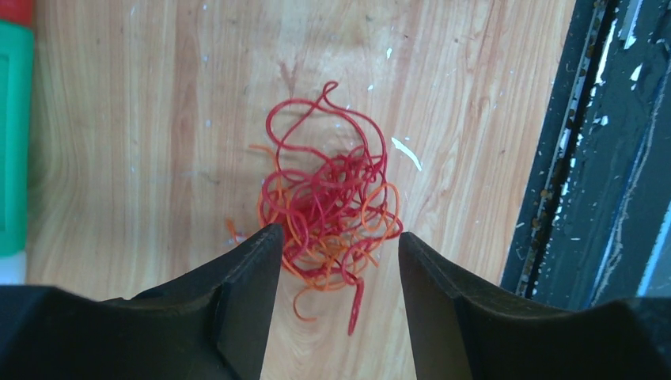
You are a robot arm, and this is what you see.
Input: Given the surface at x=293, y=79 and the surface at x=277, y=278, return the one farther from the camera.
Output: surface at x=293, y=79
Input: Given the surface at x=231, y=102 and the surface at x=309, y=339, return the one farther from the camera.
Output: surface at x=309, y=339
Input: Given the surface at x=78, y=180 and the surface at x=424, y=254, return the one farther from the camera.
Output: surface at x=78, y=180
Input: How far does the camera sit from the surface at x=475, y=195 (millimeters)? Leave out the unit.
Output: 275
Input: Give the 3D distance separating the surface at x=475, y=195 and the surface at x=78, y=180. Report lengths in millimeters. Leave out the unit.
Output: 281
